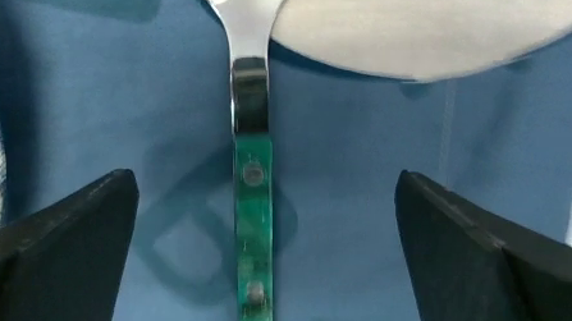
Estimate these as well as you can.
Q1. Where is the green handle located at (255, 246) left-right relative to the gripper fingers, and how far?
A1. The lateral move that lines the hand up with the green handle located at (255, 246) is 0.003 meters to the left.

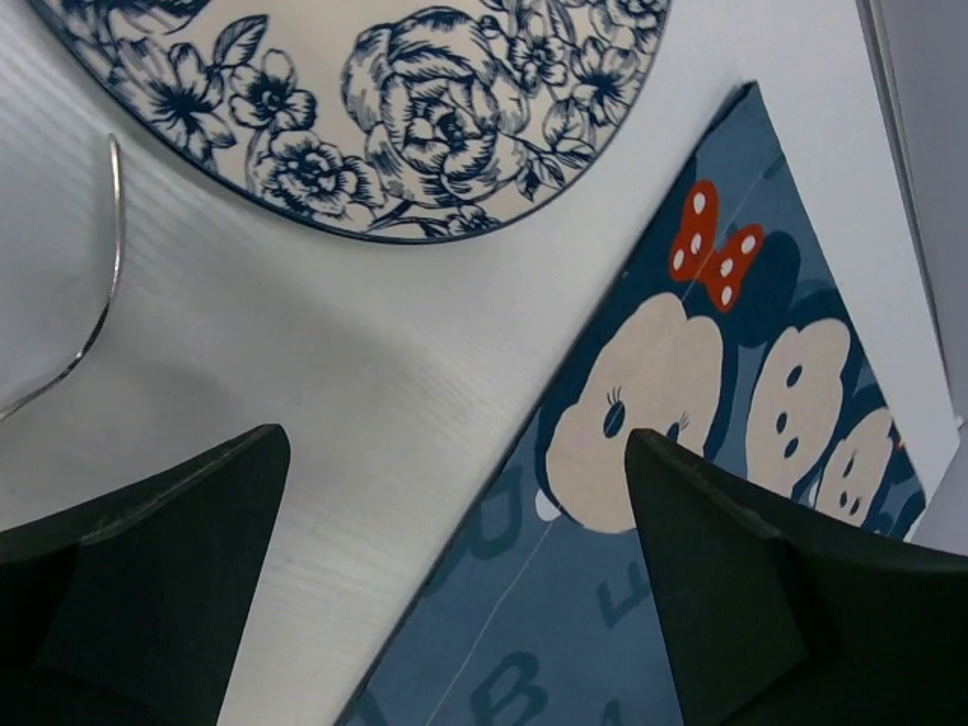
Q2. Where is the plate located at (380, 106) left-right relative to the gripper fingers, and how far?
A2. The lateral move that lines the hand up with the plate located at (380, 106) is 0.027 meters to the left.

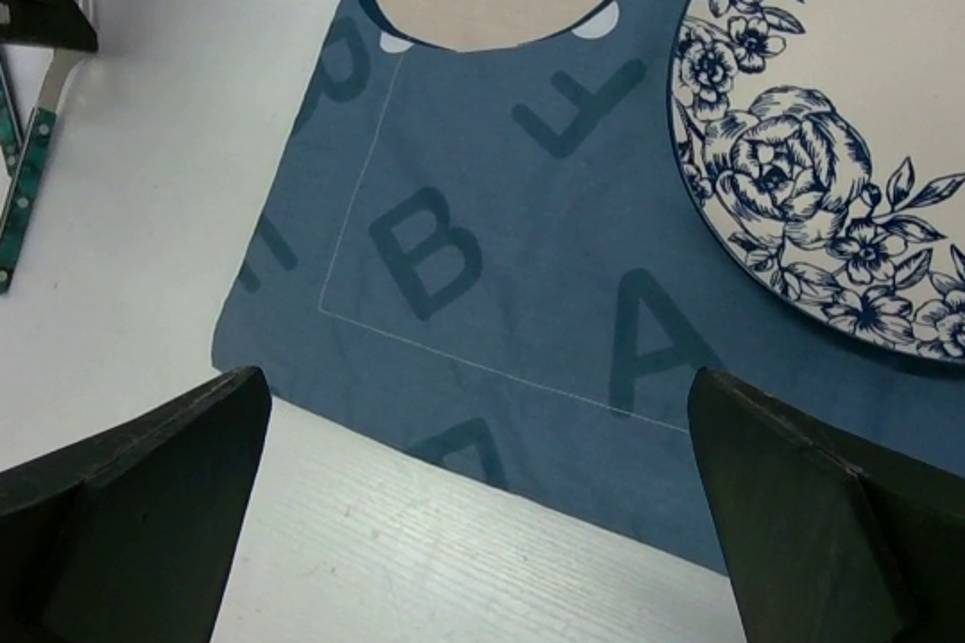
Q3. Where is the blue placemat located at (498, 251) left-right relative to the gripper fingers, and how far?
A3. The lateral move that lines the hand up with the blue placemat located at (498, 251) is 0.010 meters to the right.

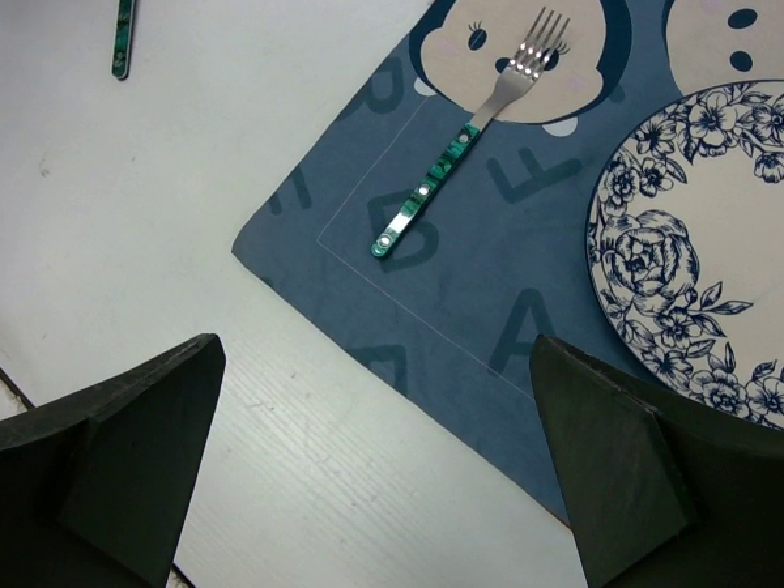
Q4. Where is the green-handled steel fork located at (463, 144) left-right relative to the gripper fingers, and how far?
A4. The lateral move that lines the hand up with the green-handled steel fork located at (463, 144) is 0.061 meters to the right.

